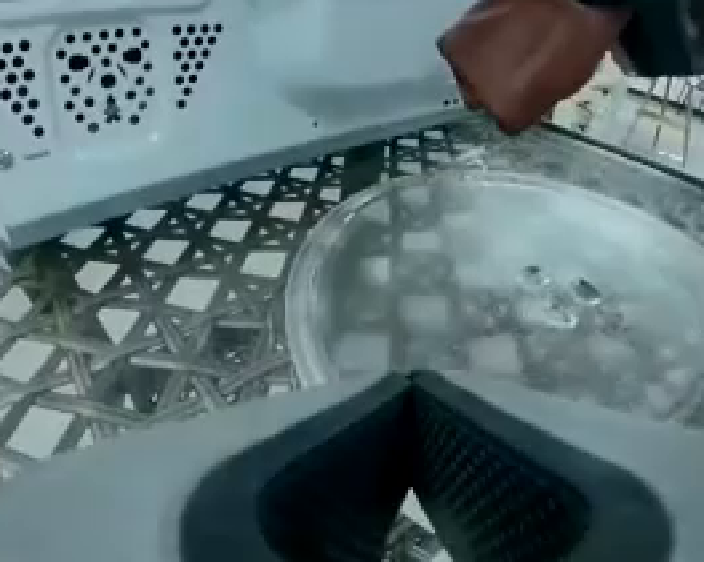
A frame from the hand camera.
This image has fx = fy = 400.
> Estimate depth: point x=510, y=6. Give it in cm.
Around 16.4 cm.
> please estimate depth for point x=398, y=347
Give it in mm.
About 177 mm.
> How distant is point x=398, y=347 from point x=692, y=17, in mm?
Roughly 257 mm.
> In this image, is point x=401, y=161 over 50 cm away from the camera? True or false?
false
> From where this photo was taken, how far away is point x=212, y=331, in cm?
Somewhere near 18.6 cm.
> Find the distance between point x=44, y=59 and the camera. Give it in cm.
I'd estimate 13.0 cm.
